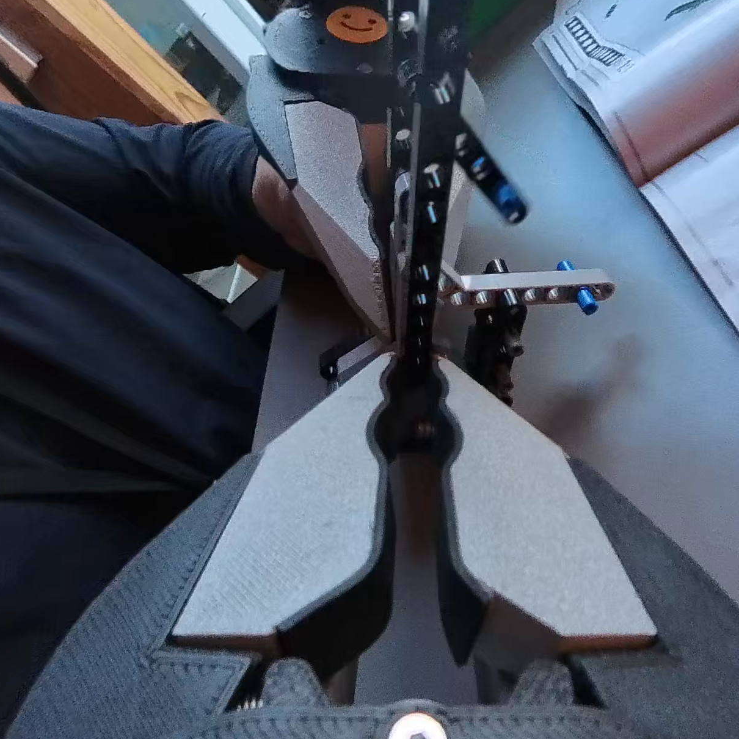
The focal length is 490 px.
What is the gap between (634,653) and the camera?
0.187ft

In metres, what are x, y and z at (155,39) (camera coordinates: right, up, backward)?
(-1.628, 2.559, -4.309)

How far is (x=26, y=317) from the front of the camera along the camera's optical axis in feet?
1.023

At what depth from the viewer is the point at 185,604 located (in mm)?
68

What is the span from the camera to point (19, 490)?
276 millimetres

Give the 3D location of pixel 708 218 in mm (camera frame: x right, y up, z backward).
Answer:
(116, 50, -160)

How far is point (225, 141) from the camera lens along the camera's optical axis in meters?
0.393

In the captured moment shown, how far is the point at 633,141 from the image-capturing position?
0.611 ft

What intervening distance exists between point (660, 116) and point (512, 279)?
96 mm

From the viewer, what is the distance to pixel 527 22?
0.347 m

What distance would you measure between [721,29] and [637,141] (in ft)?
0.141

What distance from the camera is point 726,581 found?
0.106 metres

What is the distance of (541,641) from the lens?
2.35 inches

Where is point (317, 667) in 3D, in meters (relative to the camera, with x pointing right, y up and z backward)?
(-0.007, -0.042, -0.067)

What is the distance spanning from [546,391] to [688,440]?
0.052 meters

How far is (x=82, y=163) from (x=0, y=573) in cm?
29.4

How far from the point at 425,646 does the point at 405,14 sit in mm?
169
